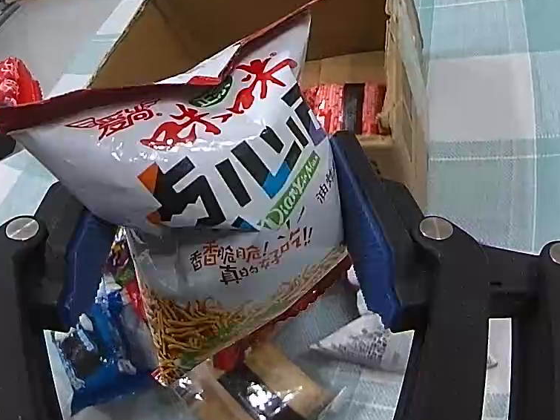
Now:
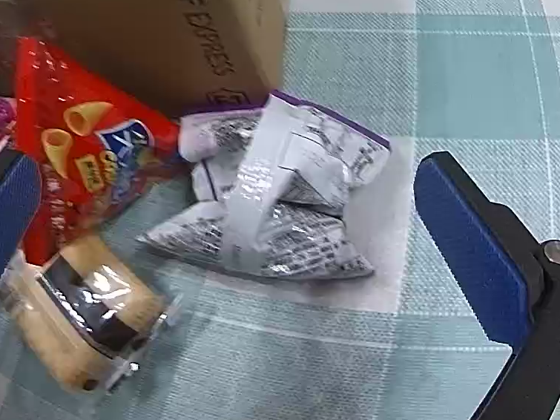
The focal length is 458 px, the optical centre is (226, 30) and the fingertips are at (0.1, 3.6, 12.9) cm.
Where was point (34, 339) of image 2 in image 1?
out of view
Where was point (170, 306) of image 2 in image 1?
[335, 397]
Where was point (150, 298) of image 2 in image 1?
[318, 392]
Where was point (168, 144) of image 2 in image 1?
[335, 270]
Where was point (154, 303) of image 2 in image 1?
[321, 396]
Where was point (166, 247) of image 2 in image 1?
[335, 353]
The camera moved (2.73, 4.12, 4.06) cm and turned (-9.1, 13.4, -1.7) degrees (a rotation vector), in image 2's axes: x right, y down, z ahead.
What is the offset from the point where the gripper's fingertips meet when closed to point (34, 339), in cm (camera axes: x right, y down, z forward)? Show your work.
Same point in image 1: out of view, so can't triangulate
Depth by eye ≈ 15.0 cm
Right of the camera ≈ -8.3 cm
Down from the camera ≈ 13.3 cm
Offset = (right, down, depth) - fingertips = (-8.3, 13.3, 15.0) - (0.1, 3.6, 12.9) = (-8.4, 9.7, 2.1) cm
Between the fingers? no
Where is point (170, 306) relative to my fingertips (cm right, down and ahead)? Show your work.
Same point in image 1: (335, 397)
Lens distortion: too large to triangulate
Depth by eye ≈ 15.8 cm
Right of the camera ≈ -2.3 cm
Down from the camera ≈ 11.0 cm
Offset = (right, down, depth) - fingertips = (-2.3, 11.0, 15.8) - (0.1, 3.6, 12.9) = (-2.4, 7.4, 2.9) cm
Between the fingers? no
